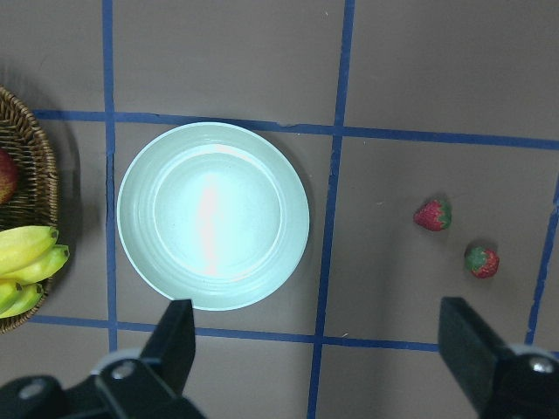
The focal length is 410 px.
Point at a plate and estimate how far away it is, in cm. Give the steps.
Location: (212, 205)
Edge pixels: (121, 184), (304, 247)
Span in pixels = sqrt((304 - 121)^2 + (247 - 184)^2) = 194 px
True span ≈ 19.8 cm
Distance = focal length * true span / span in pixels = 410 * 19.8 / 194 = 41.8 cm
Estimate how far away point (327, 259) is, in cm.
45.2
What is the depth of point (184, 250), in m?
0.445
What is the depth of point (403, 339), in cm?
46.8
